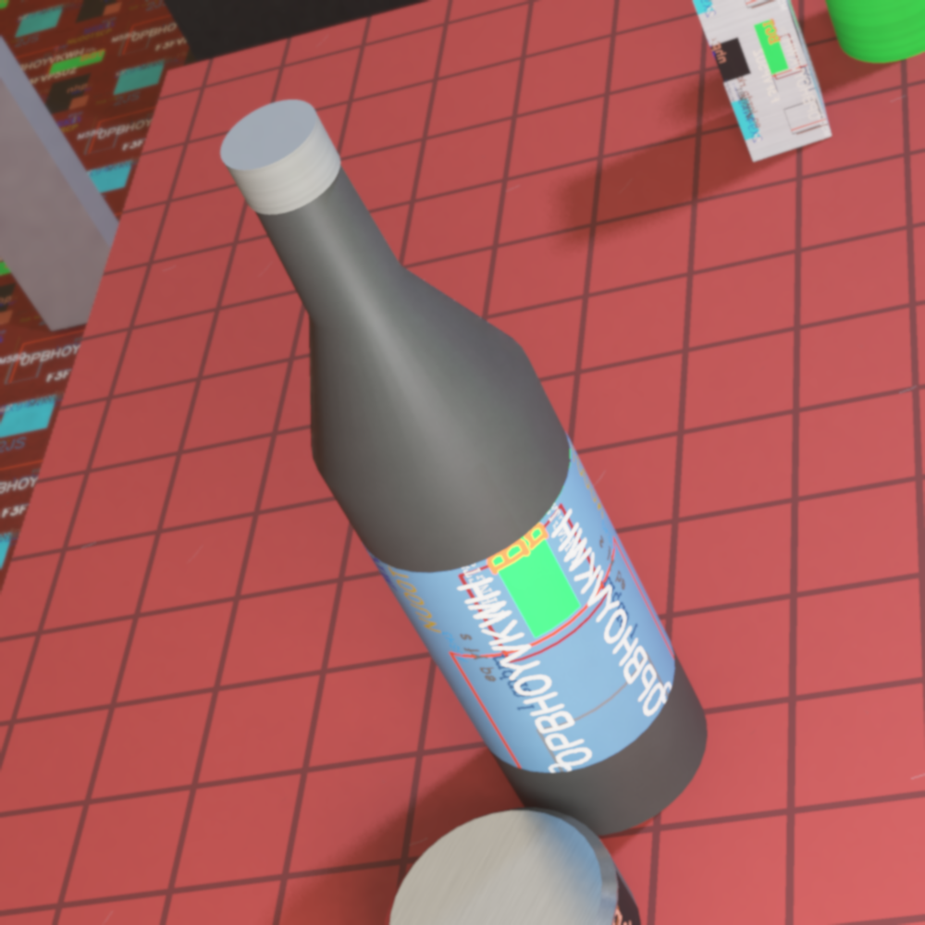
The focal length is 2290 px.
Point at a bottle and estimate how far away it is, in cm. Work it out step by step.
Pixel: (473, 502)
Opposite edges: (347, 517), (555, 413)
Size in the image = sqrt((555 - 347)^2 + (517 - 413)^2) = 233 px
True size: about 7.4 cm
Distance = focal length * true size / size in the image = 2290 * 7.4 / 233 = 72.7 cm
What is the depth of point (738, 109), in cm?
103.4
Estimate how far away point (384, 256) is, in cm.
68.0
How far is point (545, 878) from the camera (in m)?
0.78
